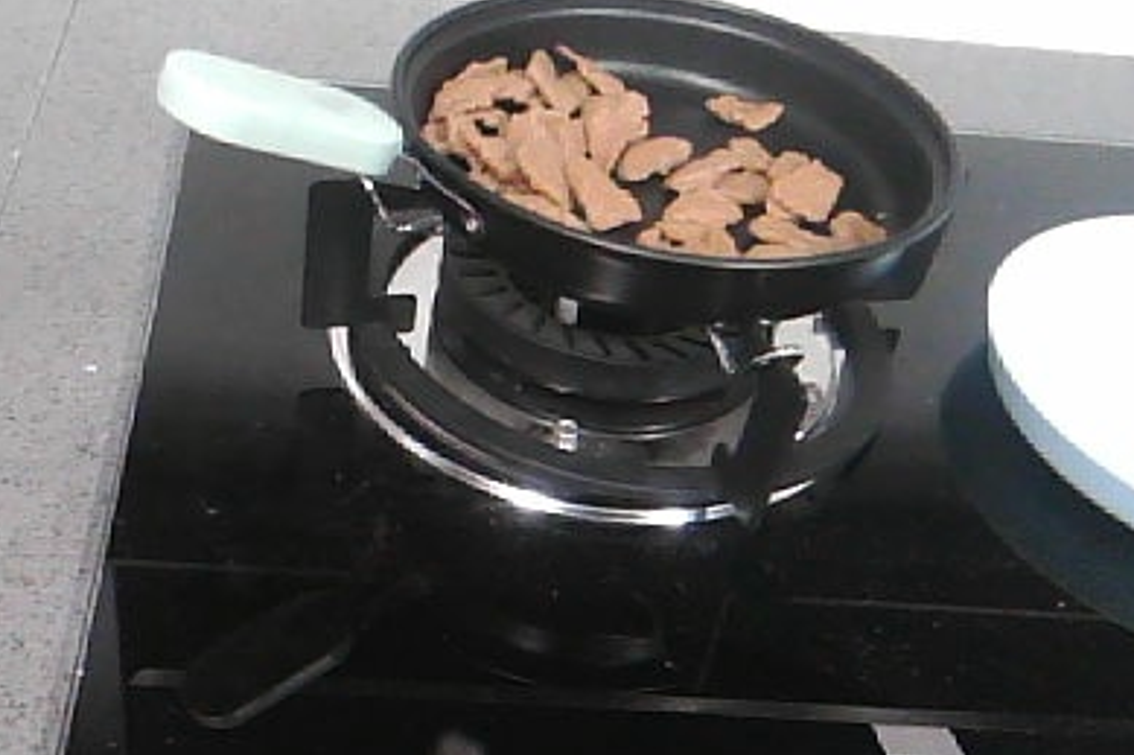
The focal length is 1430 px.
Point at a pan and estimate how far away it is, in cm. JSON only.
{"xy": [858, 115], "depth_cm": 44.6}
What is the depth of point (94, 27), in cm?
61.4
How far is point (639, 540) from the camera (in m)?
0.412
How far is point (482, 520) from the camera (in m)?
0.412
